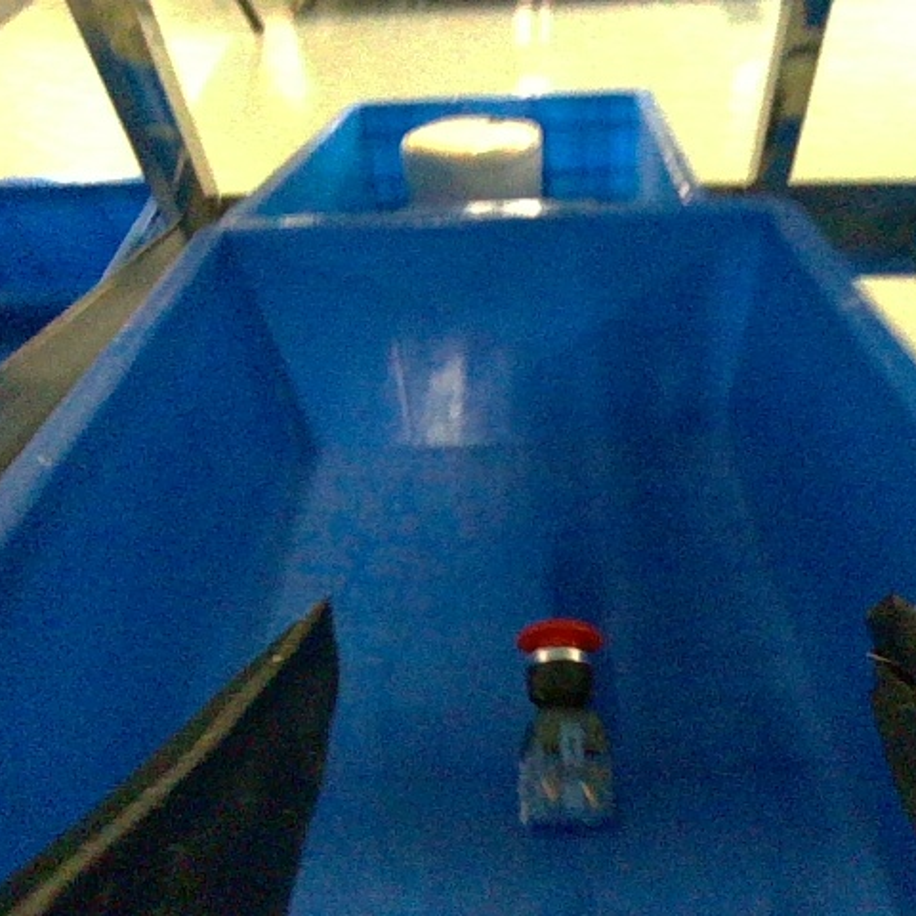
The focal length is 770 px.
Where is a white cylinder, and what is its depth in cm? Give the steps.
Location: (470, 157)
Edges: (403, 161), (541, 161)
Size in the image = 541 - 403 = 138 px
True size ≈ 13.9 cm
Depth = focal length × true size / size in the image = 770 × 13.9 / 138 = 77.6 cm
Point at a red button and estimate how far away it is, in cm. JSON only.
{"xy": [563, 726], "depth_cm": 35.7}
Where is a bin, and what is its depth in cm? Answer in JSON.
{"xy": [437, 382], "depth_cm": 53.2}
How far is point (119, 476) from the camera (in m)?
0.329
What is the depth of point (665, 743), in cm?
37.5
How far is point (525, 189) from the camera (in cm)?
77.6
